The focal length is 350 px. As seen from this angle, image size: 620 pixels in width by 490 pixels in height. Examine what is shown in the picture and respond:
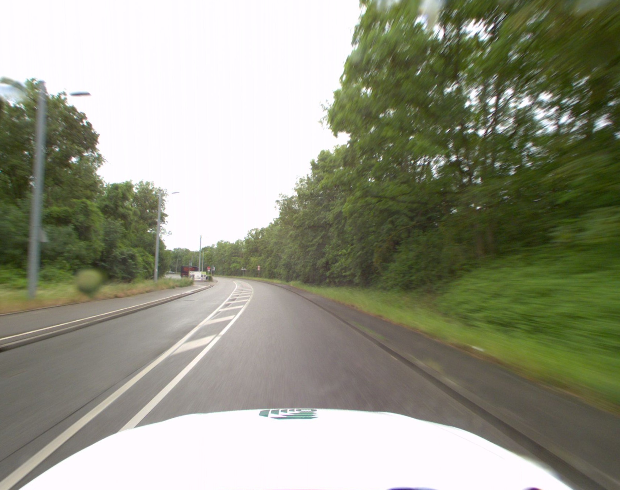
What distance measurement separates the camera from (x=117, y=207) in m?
36.2

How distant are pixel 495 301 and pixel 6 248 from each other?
26.3 meters

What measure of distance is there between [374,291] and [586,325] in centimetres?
1792

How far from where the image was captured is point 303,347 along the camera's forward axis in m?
7.45

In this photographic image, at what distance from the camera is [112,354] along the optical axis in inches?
259

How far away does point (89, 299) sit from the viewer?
1641cm

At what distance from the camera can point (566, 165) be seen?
908 cm

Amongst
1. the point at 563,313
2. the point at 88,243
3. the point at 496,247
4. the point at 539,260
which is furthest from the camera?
the point at 88,243

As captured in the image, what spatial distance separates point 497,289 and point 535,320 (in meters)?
2.59

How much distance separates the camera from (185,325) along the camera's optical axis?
34.3 ft

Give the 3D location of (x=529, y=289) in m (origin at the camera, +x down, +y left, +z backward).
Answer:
(0.98, -4.75, -8.11)

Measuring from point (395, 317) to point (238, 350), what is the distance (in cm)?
568

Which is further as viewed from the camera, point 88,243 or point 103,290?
point 88,243

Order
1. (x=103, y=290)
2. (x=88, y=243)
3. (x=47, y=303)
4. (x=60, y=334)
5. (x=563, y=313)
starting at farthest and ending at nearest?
1. (x=88, y=243)
2. (x=103, y=290)
3. (x=47, y=303)
4. (x=60, y=334)
5. (x=563, y=313)

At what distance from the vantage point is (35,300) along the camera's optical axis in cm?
1254

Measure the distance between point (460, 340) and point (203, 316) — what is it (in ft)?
30.1

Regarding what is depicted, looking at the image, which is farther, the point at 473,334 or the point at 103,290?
the point at 103,290

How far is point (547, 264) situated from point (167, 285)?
30327 millimetres

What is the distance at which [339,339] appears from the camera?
8.47 meters

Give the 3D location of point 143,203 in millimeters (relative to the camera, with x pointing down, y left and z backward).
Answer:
(-6424, 26246, -54423)

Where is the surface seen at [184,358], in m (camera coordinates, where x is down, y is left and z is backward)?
(2.09, 2.36, -6.30)

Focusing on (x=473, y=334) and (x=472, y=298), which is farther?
(x=472, y=298)

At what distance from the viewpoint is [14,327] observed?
28.8 feet
